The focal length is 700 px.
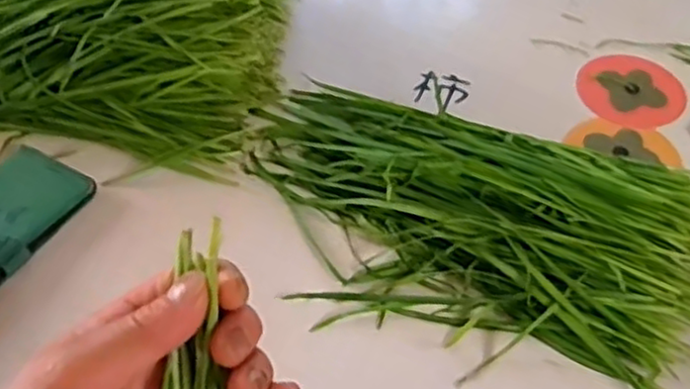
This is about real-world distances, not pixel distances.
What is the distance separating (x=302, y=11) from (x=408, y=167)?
0.845 ft

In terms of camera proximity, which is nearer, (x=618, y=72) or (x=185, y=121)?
(x=185, y=121)

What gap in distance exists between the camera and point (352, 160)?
0.53 metres

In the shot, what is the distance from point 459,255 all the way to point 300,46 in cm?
27.7

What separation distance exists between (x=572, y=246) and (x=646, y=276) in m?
0.05

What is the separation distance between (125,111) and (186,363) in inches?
13.30

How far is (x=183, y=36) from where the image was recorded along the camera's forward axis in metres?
0.55

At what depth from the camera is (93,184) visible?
1.740 feet

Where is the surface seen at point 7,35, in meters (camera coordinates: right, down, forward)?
(-0.266, -0.126, 0.560)

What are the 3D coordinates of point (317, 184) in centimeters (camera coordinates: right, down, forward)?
(-2.0, -0.8, 52.9)

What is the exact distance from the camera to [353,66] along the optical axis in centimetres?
63.6

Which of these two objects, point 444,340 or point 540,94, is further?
point 540,94

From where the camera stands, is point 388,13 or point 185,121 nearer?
point 185,121

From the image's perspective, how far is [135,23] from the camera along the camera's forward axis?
55.1 centimetres

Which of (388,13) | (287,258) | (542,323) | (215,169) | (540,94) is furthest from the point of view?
(388,13)

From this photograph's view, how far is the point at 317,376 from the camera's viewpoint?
44.2cm

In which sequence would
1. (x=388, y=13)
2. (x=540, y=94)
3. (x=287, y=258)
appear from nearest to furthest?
(x=287, y=258) < (x=540, y=94) < (x=388, y=13)

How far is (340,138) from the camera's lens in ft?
1.82

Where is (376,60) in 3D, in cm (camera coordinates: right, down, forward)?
(2.9, -12.3, 64.2)

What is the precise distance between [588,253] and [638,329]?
0.06 m

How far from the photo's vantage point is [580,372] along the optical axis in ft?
1.43

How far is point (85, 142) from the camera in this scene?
0.57 m

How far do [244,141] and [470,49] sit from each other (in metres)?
0.24
